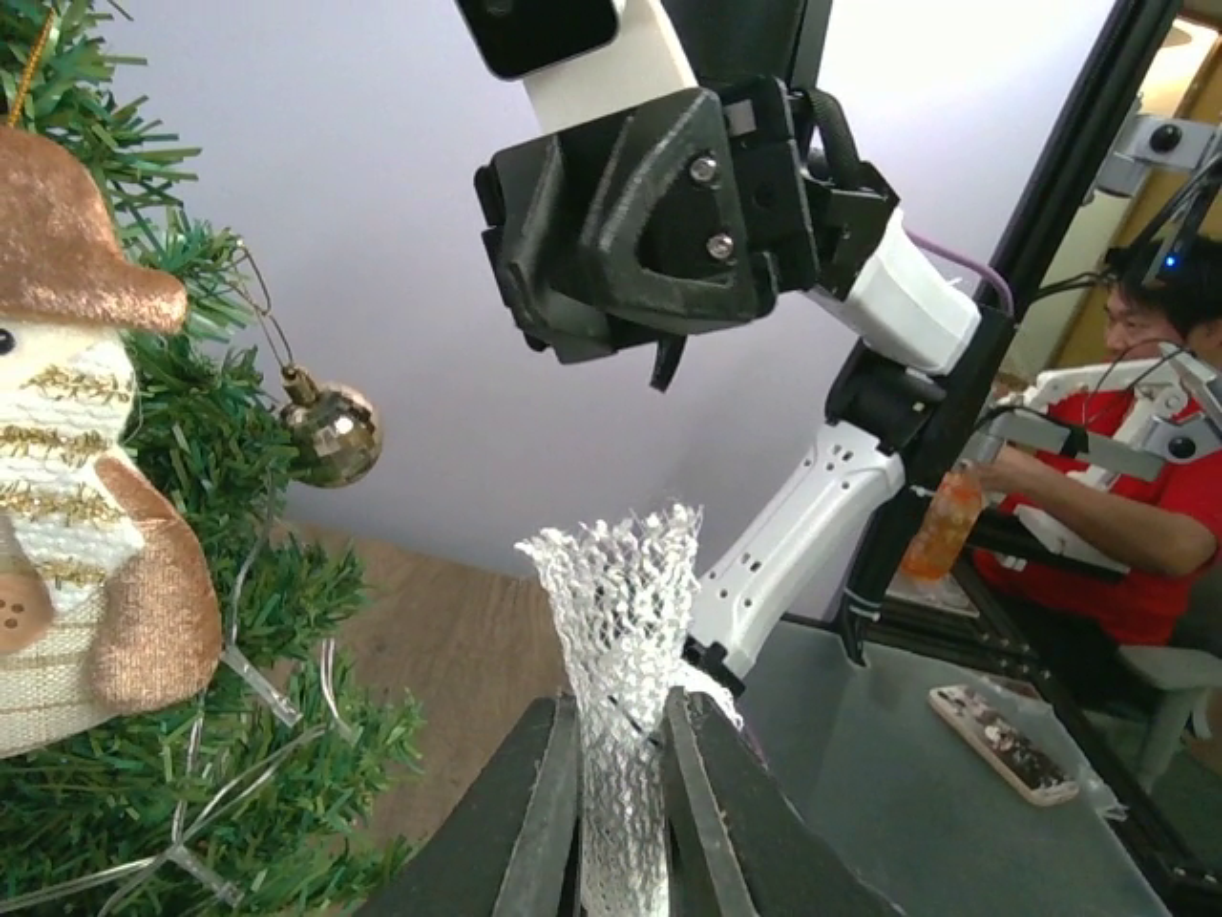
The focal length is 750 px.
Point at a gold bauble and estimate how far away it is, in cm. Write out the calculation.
Pixel: (333, 421)
Opposite edges: (331, 383), (331, 488)
Size in the image = 488 − 383 = 105 px
Real size ≈ 3.7 cm
Distance = focal length × real size / size in the image = 750 × 3.7 / 105 = 26.4 cm
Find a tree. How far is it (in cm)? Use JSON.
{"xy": [107, 774], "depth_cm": 18.8}
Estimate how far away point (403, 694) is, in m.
0.616
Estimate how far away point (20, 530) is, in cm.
13.5
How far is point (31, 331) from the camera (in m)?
0.131
